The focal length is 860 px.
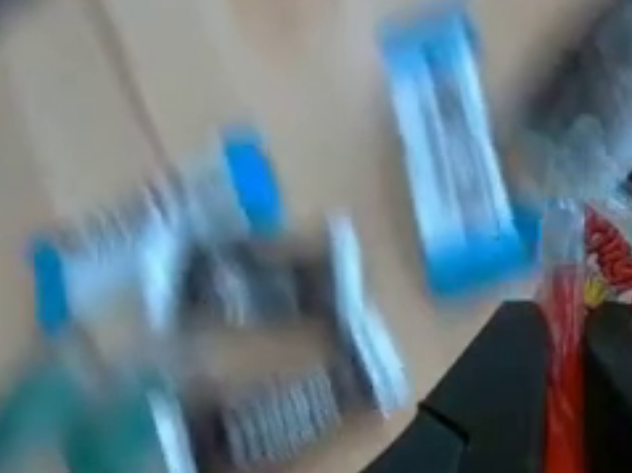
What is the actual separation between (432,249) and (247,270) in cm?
6.3

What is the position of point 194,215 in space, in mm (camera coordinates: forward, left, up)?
(307, 39, 8)

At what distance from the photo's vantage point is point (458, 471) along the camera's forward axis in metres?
0.065

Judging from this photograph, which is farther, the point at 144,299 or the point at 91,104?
the point at 91,104

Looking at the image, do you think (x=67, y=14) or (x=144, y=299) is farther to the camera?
(x=67, y=14)

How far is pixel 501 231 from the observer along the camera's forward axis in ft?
0.848

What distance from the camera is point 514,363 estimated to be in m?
0.084

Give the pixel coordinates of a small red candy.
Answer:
(630, 284)

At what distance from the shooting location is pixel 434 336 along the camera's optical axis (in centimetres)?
26.4

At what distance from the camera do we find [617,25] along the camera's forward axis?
268 mm

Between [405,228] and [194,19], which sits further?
[194,19]

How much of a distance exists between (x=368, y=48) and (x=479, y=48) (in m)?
0.042

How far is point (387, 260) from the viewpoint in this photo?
280 mm

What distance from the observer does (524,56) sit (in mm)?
283

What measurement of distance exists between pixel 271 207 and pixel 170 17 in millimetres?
103

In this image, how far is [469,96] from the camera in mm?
278

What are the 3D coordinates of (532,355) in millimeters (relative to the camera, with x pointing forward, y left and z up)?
(86, -22, -12)

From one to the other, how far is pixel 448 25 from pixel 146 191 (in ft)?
0.406
